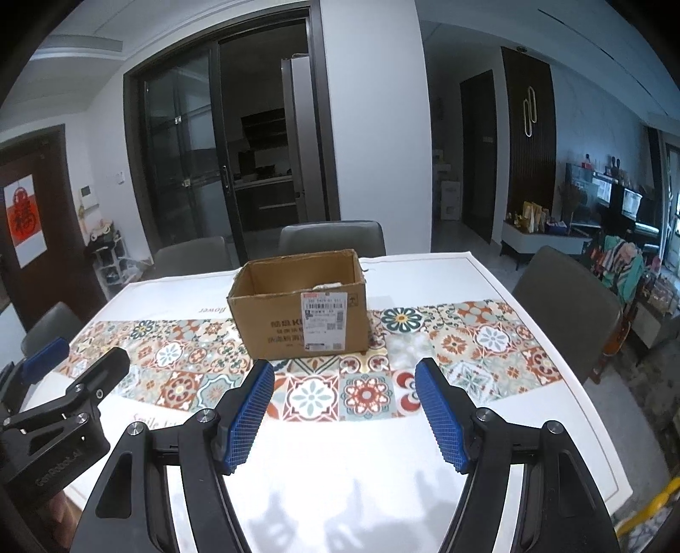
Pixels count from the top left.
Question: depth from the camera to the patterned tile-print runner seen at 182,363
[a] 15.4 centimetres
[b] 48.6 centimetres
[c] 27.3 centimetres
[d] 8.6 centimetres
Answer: [b]

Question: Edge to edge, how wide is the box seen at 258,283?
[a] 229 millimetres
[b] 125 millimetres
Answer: [a]

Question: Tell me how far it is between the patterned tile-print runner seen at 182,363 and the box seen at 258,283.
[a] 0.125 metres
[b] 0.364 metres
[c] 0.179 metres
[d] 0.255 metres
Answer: [d]

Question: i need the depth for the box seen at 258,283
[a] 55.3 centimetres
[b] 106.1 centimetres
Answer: [a]

